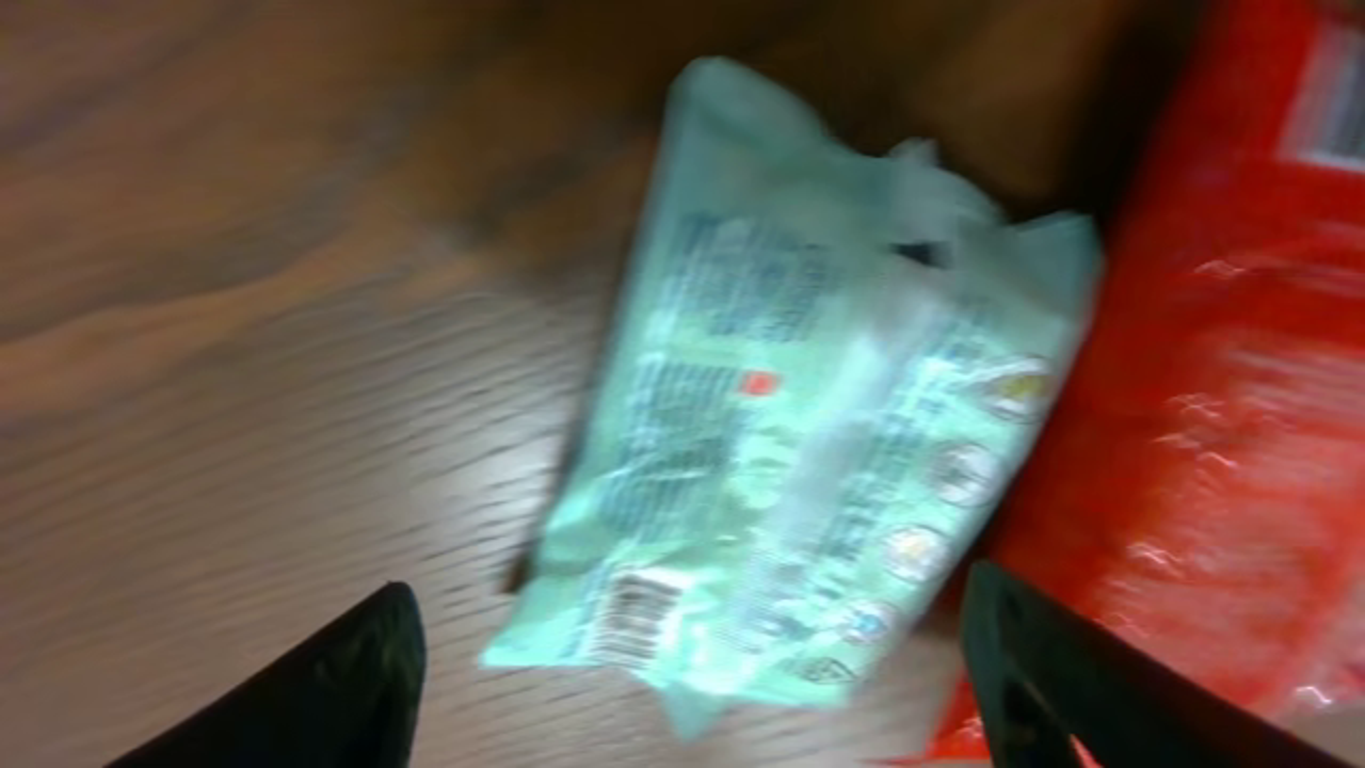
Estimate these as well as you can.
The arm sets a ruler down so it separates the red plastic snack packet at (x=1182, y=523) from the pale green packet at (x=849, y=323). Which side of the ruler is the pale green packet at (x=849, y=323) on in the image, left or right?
left

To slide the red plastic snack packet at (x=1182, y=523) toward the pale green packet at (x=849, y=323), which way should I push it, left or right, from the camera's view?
left

